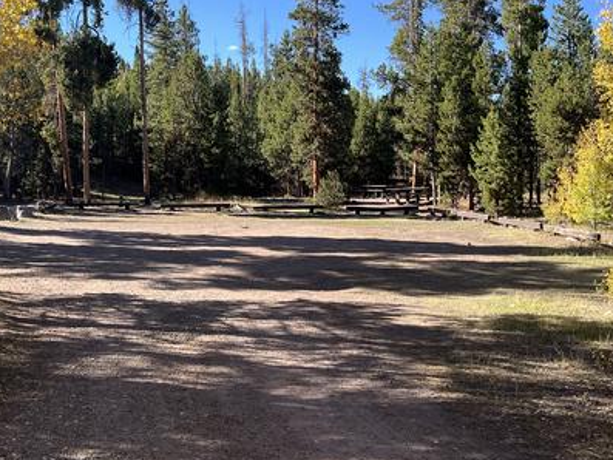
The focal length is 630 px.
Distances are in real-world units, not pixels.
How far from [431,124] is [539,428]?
39266 mm

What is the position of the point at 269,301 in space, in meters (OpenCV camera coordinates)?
(-0.86, 1.61, 14.49)

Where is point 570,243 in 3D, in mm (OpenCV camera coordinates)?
(11093, 484, 27582)

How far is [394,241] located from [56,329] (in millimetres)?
18006

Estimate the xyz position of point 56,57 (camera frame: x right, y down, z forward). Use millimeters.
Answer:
(-15088, -10370, 36383)

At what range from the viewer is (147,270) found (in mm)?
17842

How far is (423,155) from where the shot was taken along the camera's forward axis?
46.9 m

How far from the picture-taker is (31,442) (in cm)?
649

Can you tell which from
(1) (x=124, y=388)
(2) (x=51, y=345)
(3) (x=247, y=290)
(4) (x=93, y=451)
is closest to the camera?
(4) (x=93, y=451)

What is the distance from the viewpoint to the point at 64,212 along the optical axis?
36578mm

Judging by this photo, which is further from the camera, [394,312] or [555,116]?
[555,116]

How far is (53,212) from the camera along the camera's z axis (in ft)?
119

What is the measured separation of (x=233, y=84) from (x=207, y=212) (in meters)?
39.3

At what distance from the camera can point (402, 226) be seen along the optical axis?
112 ft

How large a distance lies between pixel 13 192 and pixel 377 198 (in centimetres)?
2986

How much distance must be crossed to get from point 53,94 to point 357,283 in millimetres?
29547

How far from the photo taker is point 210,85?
5726cm

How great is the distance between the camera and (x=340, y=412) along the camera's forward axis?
7734 mm

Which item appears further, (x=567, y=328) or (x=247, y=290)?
(x=247, y=290)

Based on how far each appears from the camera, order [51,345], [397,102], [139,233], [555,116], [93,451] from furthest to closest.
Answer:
[397,102], [555,116], [139,233], [51,345], [93,451]

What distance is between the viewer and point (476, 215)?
39.1 m

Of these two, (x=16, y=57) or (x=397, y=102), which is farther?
(x=397, y=102)

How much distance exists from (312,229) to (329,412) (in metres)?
24.0
